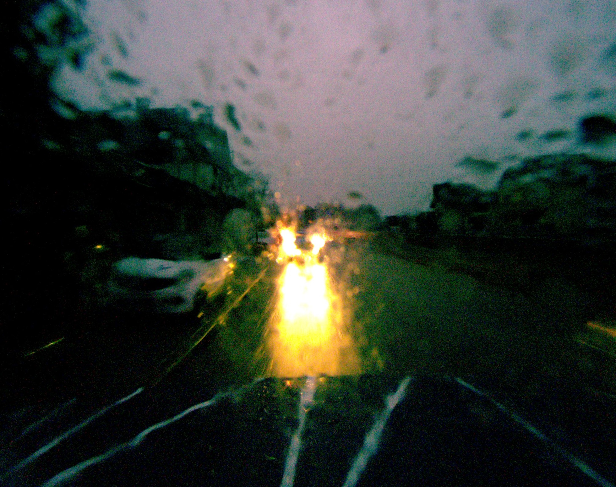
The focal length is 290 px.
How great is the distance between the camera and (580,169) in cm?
2542

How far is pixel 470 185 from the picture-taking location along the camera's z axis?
198 feet

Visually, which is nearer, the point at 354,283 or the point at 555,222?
the point at 354,283

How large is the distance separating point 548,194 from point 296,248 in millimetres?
30669

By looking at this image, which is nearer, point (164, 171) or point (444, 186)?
point (164, 171)

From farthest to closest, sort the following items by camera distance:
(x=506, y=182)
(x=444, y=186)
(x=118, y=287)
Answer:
(x=444, y=186) > (x=506, y=182) > (x=118, y=287)

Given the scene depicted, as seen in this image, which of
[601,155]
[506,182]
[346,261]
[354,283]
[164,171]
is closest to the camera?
[354,283]

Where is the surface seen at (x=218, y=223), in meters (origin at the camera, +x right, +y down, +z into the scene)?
(-6.00, -1.35, 19.12)

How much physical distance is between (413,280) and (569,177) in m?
31.7

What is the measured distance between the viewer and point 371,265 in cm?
1307

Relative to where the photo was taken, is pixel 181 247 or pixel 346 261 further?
pixel 346 261

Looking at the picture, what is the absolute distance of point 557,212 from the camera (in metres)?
29.4

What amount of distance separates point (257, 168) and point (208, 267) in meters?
13.4

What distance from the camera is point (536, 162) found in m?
32.2

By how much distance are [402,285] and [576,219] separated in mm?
32745

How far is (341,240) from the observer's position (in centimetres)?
3469

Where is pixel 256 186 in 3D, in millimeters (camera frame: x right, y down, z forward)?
(-3161, -3453, 17255)

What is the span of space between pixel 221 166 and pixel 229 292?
48.4 ft

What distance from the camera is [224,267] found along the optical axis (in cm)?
652

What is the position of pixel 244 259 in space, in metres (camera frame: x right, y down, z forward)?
(-3.57, 0.87, 15.96)

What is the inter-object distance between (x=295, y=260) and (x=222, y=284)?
8.79m

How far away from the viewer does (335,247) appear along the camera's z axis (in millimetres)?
26188

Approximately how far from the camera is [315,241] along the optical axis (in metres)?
15.3
